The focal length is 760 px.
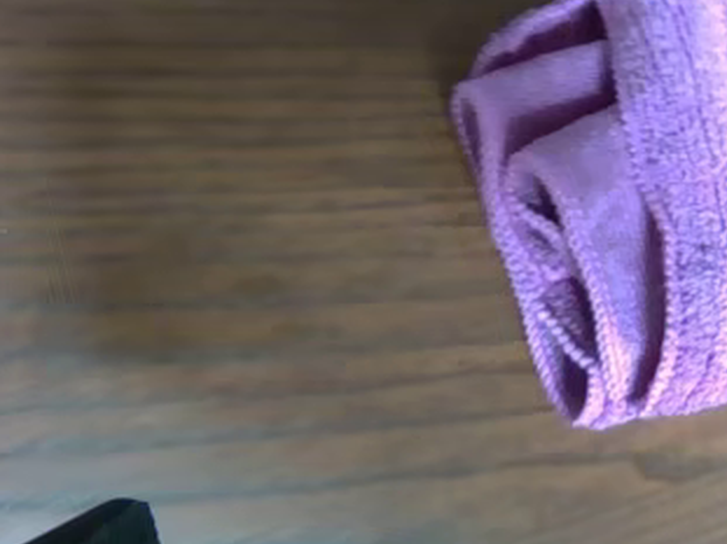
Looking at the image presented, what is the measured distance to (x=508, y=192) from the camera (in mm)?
183

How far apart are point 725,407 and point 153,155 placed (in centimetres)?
17.8

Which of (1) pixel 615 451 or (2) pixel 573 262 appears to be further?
(1) pixel 615 451

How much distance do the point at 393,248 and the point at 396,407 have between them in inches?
1.63

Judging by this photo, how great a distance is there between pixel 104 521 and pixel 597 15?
0.553 ft

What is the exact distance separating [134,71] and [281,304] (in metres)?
0.064

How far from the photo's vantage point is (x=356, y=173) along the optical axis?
0.199 m

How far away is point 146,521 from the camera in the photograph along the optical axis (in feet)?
0.332

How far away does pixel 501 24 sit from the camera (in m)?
0.208

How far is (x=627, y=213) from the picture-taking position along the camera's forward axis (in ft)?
0.578

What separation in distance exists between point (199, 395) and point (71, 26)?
89 mm

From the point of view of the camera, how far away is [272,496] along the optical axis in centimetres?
19.3

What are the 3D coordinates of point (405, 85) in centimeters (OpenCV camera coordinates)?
(1.2, -4.9, 20.2)

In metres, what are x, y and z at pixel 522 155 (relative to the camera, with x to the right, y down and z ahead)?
(0.038, -0.028, 0.178)

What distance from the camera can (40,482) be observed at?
0.183 meters

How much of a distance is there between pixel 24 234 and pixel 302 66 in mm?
74

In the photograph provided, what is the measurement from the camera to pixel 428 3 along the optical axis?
8.01 inches

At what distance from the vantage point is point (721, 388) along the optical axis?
18.2 cm

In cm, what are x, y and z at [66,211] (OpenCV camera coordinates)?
(-6.5, -1.4, 18.5)

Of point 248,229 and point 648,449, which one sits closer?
point 248,229

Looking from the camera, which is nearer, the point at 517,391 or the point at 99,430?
the point at 99,430
